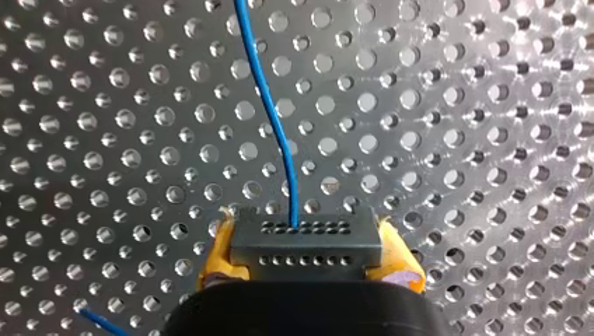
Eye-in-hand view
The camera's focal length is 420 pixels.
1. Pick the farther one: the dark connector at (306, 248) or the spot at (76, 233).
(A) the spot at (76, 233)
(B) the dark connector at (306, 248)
(A)
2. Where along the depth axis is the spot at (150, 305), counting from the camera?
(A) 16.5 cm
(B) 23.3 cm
(B)
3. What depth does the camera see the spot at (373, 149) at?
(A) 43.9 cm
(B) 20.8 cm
(B)
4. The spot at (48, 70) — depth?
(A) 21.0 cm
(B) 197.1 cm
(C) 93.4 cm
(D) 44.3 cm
(A)
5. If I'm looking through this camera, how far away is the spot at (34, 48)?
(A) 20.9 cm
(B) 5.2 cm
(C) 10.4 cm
(A)
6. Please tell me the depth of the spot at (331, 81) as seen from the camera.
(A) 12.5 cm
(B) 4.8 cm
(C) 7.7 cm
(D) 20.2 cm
(D)
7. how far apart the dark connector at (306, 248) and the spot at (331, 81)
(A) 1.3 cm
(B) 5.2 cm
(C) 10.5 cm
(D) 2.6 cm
(C)
